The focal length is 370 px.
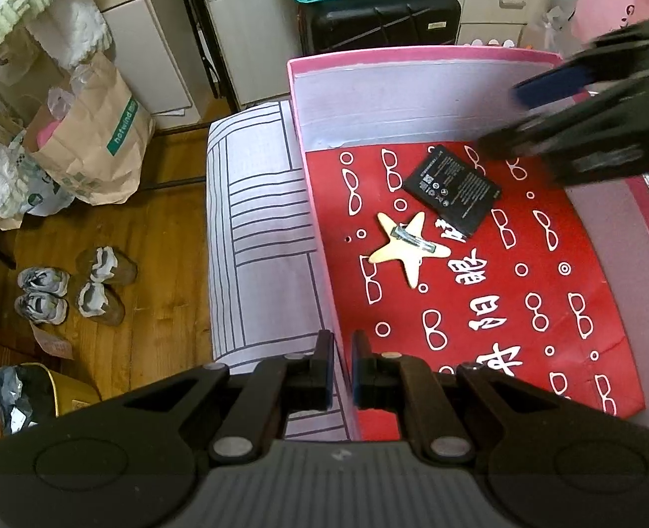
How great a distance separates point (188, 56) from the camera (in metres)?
0.979

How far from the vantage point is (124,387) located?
0.817 m

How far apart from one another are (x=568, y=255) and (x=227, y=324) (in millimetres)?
262

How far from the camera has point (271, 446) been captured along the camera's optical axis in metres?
0.062

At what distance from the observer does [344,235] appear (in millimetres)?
254

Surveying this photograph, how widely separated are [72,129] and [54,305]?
0.521 m

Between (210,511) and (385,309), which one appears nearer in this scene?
(210,511)

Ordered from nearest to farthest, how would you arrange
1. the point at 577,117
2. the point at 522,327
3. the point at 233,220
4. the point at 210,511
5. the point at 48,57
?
the point at 210,511 → the point at 577,117 → the point at 522,327 → the point at 233,220 → the point at 48,57

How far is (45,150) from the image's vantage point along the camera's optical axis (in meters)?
0.628

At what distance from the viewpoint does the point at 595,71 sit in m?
0.141

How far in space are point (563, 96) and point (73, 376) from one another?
114.2 centimetres

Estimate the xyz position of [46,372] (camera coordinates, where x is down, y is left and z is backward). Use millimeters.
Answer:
(245, 620, -630)

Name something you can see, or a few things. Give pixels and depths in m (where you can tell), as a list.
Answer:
- cream star-shaped hair clip (408, 249): 0.246 m
- paper bag (96, 145): 0.727 m
- pink box (414, 53): 0.206 m
- bin (32, 393)
- striped bed cover (255, 224): 0.290 m
- black phone battery (454, 190): 0.253 m

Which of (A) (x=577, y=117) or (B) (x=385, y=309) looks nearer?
(A) (x=577, y=117)

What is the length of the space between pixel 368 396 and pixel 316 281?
0.572ft

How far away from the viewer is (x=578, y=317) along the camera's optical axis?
217 millimetres

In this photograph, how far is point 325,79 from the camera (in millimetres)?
217

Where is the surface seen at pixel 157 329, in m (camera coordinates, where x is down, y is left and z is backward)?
(0.168, 0.429, -0.877)
